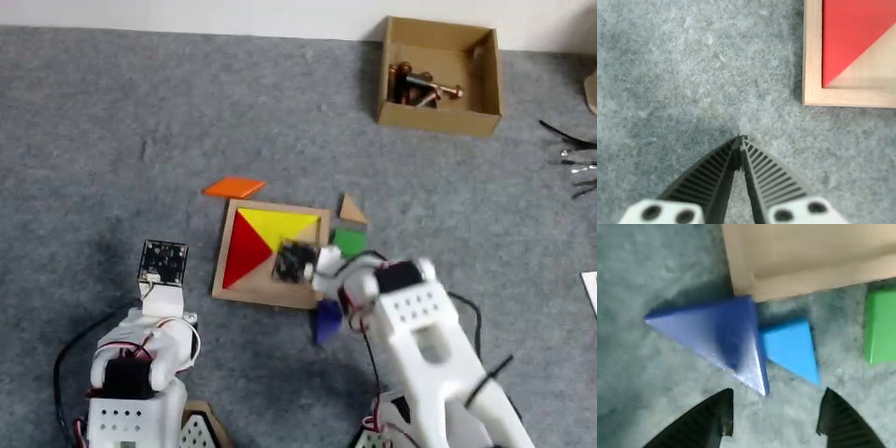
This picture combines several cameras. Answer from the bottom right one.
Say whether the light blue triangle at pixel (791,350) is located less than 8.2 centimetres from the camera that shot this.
No

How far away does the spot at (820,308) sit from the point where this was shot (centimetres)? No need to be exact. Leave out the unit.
15

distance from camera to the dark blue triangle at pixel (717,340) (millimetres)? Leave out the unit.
133

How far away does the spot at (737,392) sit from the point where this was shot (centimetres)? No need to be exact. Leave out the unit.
15

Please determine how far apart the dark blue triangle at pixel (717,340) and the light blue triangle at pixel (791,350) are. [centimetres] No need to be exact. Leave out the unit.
4

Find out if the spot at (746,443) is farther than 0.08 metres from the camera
Yes

